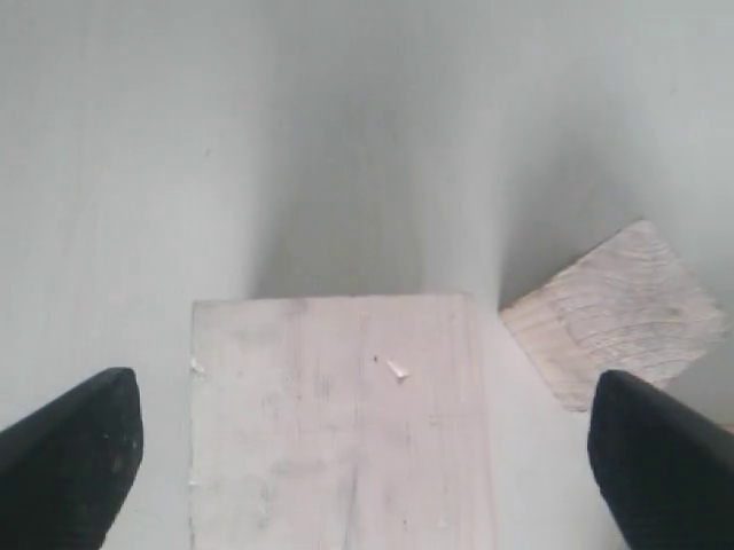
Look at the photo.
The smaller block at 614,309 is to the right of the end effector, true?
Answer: yep
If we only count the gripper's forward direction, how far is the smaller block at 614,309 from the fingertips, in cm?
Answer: Something like 7.1 cm.
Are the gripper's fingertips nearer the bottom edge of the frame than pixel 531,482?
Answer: Nope.
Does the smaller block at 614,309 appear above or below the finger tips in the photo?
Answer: In the photo, the smaller block at 614,309 is above the finger tips.
